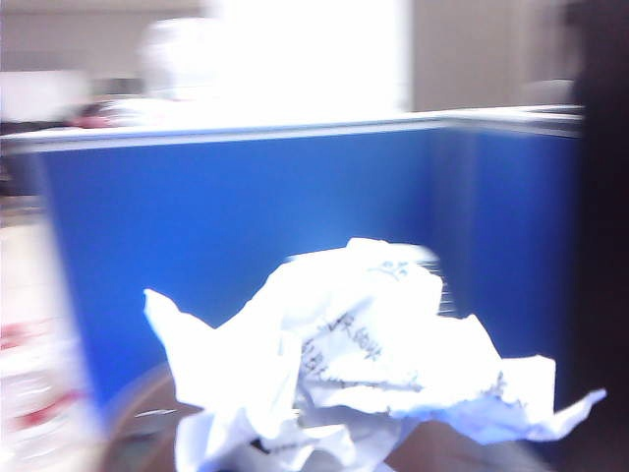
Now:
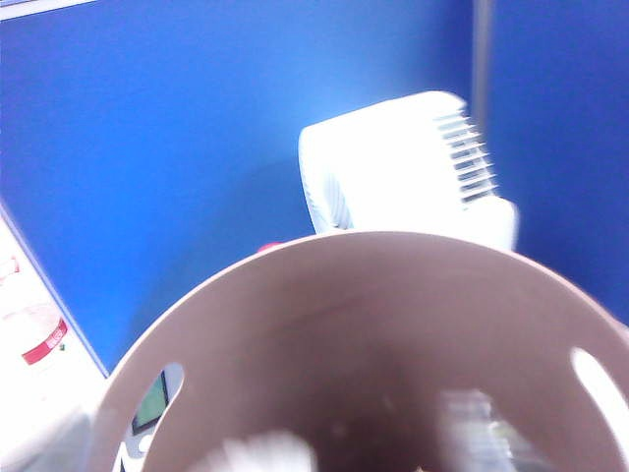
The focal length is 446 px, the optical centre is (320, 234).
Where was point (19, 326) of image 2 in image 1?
[24, 389]
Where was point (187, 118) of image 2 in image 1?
[225, 235]
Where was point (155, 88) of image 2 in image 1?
[207, 210]
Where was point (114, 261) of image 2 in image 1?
[137, 338]
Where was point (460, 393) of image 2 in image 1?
out of view
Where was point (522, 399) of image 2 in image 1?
out of view
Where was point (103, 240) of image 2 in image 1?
[134, 319]
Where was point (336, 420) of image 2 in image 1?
out of view
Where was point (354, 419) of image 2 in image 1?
out of view
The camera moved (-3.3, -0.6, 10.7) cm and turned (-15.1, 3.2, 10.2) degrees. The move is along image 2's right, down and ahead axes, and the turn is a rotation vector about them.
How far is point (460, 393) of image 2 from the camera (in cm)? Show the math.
In image 1: out of view, so can't triangulate
Estimated depth ≈ 25.5 cm
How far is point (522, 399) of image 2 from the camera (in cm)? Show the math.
In image 1: out of view, so can't triangulate
Estimated depth ≈ 22.3 cm
